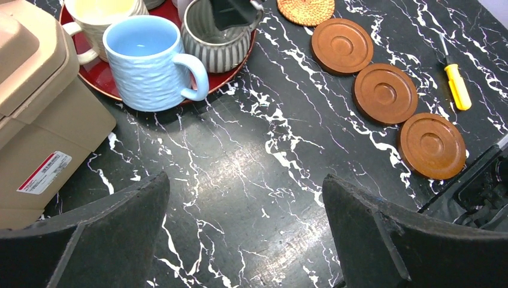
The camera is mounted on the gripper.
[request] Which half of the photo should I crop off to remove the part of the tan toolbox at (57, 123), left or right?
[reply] Left.
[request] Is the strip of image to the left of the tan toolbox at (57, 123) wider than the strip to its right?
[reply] No.
